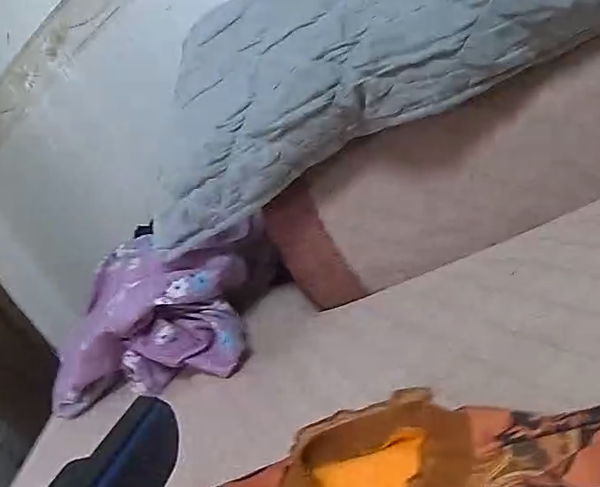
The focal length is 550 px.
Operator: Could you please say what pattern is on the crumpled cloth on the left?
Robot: White and blue flowers
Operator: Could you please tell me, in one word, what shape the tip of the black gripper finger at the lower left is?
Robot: Rounded
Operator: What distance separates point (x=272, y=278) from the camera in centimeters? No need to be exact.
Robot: 71 centimeters.
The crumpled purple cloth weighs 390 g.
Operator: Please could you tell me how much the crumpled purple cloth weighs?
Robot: The crumpled purple cloth weighs 390 g.
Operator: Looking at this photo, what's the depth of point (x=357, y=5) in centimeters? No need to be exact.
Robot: 47 centimeters.
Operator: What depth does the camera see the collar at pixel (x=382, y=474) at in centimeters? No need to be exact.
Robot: 32 centimeters.
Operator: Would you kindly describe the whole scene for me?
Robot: A pale pinkish-beige surface runs diagonally across the view beside a worn, light-coloured wall. A grey quilted fabric lies over a beige item with a reddish-brown band, and a crumpled purple cloth sits nearby. An orange and brown piece of fabric is at the bottom, with a black gripper finger to its left.
